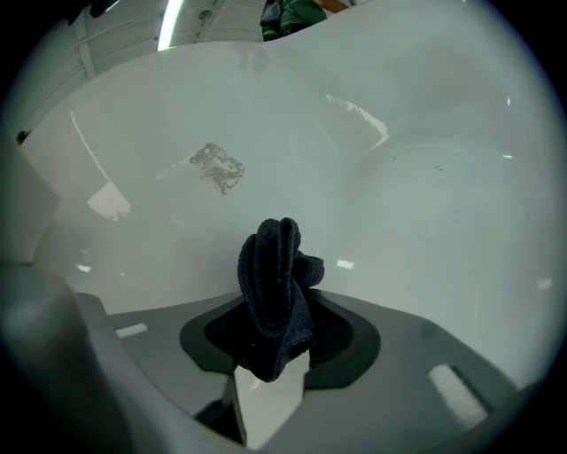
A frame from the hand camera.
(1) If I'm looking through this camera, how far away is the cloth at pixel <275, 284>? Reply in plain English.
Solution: It's 8.2 cm away.
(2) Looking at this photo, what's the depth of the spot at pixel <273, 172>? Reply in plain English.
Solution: Approximately 18.5 cm.
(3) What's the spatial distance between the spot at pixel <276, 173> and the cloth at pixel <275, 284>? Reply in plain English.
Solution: They're about 15.6 cm apart.
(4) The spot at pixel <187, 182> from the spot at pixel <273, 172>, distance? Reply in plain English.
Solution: They're about 11.2 cm apart.
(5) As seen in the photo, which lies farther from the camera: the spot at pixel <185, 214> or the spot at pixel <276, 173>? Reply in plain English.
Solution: The spot at pixel <276, 173>, it's more distant.
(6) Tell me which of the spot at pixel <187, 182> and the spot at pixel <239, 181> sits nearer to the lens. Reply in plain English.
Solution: Pretty sure it's the spot at pixel <187, 182>.
